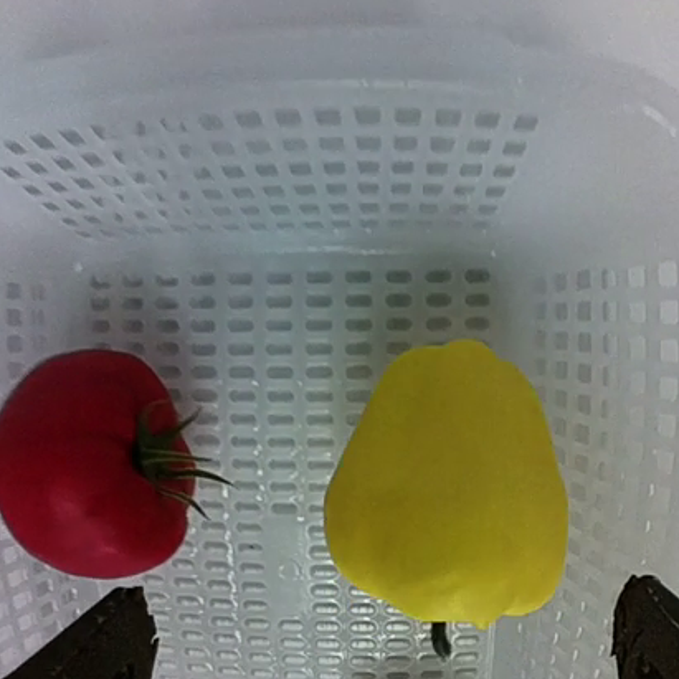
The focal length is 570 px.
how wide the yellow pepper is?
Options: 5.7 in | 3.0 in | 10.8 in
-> 3.0 in
